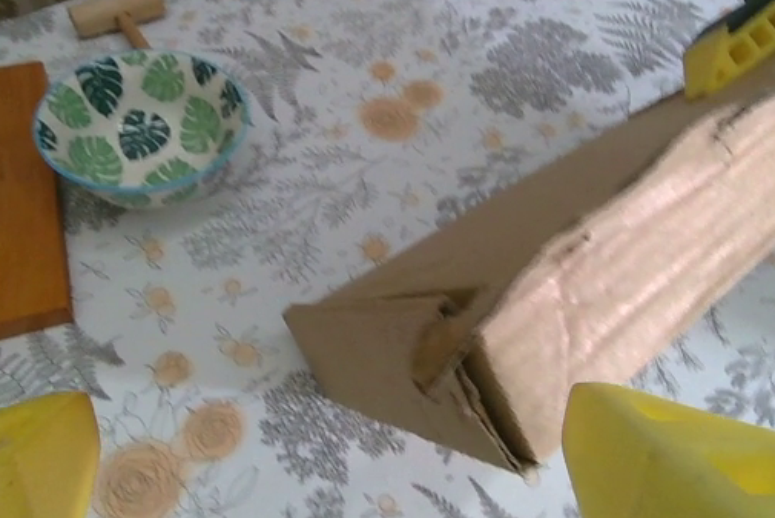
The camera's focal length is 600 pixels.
**vertically in the picture, does the paper box at pixel (x=565, y=282) go down or up to reach the wooden handle at pixel (x=125, y=22)?**
Up

**Horizontal position check: is the paper box at pixel (x=565, y=282) right or left of the leaf-patterned bowl at pixel (x=141, y=128) in the image?**
Right

**The paper box at pixel (x=565, y=282) is fixed. To meet it, should the leaf-patterned bowl at pixel (x=141, y=128) go farther from the camera or closer to the camera? Reply with one of those two words.**
Closer

